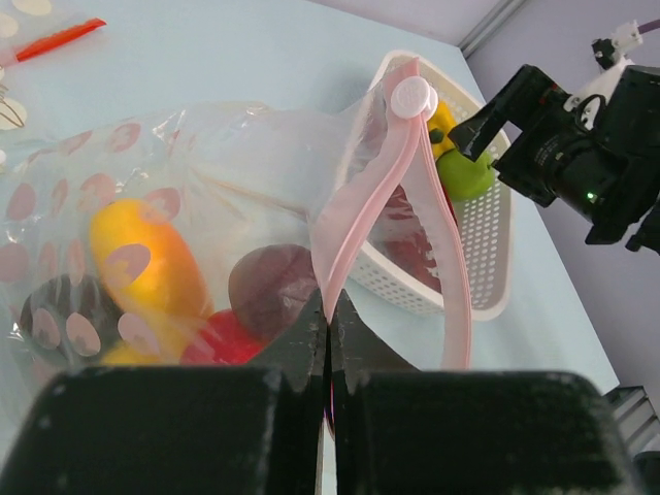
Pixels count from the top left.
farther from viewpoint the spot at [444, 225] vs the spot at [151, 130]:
the spot at [151, 130]
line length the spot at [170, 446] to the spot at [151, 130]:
39.2 centimetres
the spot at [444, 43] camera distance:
81.3 centimetres
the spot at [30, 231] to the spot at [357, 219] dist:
28.4 centimetres
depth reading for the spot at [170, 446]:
3.0 centimetres
